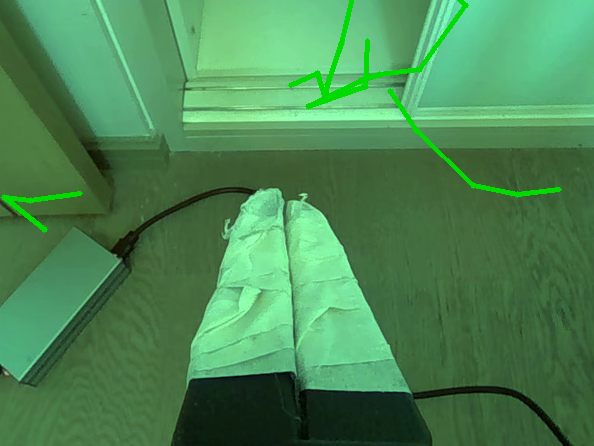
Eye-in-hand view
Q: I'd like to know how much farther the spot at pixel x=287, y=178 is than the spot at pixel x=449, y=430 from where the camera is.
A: roughly 15.5 cm
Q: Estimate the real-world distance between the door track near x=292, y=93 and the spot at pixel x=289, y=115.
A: roughly 4.4 cm
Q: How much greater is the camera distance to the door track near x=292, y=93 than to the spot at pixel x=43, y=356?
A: roughly 19.2 cm
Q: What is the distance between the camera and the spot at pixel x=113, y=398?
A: roughly 65.4 cm
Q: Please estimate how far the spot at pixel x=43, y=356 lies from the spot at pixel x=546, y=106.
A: roughly 80.8 cm
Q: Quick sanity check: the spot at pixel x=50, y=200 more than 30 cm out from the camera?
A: yes
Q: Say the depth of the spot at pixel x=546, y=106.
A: roughly 79.5 cm
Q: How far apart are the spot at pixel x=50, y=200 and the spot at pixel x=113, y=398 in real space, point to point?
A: roughly 30.3 cm
